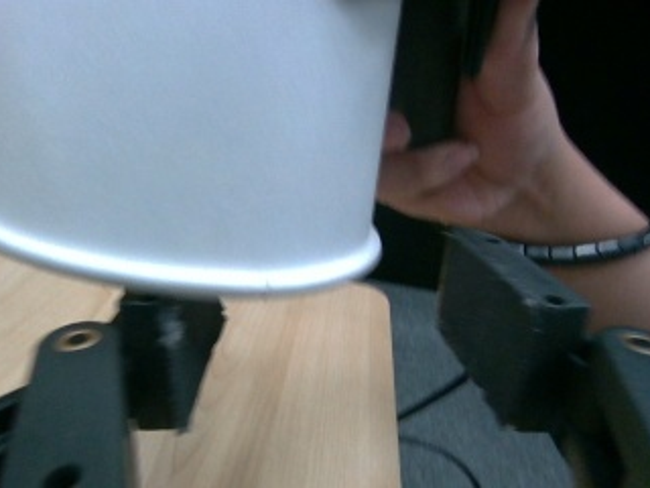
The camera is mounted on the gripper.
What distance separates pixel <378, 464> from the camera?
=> 26.8 cm.
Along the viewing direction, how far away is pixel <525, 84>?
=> 14.6 cm.
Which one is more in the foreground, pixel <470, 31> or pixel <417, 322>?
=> Pixel <470, 31>.
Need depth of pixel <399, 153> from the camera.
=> 15.9 cm.
